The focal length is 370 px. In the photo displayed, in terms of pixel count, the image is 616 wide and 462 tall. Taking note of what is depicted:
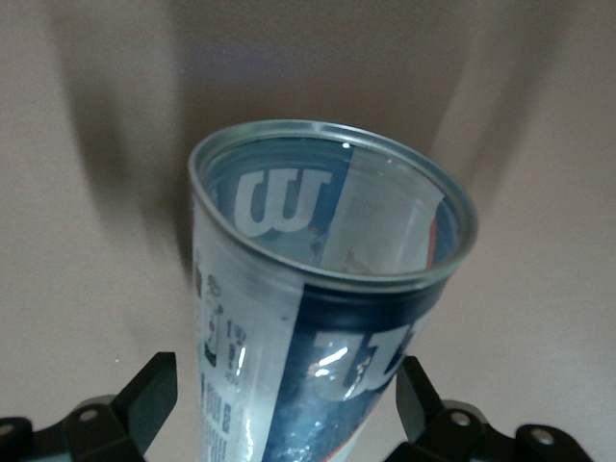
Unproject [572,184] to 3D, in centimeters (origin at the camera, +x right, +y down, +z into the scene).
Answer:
(10.7, -2.1, 15.1)

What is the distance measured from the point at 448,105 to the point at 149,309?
6.21 inches

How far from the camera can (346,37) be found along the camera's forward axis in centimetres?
11.2

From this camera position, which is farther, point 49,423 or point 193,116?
point 49,423

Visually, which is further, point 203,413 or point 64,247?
point 64,247

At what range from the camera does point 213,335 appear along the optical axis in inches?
3.99

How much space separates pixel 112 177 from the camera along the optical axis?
136 millimetres

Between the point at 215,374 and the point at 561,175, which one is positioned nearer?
the point at 215,374

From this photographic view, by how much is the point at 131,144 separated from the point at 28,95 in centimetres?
3.2

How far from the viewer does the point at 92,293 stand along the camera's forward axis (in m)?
0.171

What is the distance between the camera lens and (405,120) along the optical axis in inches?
5.13

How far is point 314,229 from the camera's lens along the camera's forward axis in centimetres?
14.3

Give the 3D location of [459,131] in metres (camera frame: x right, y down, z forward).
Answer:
(0.053, -0.037, 0.134)

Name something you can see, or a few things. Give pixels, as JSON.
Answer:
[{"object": "clear can", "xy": [319, 280]}]

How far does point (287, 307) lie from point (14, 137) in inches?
4.44

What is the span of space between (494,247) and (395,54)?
0.331ft

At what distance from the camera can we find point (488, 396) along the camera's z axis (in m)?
0.259

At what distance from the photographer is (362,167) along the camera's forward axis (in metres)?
0.132
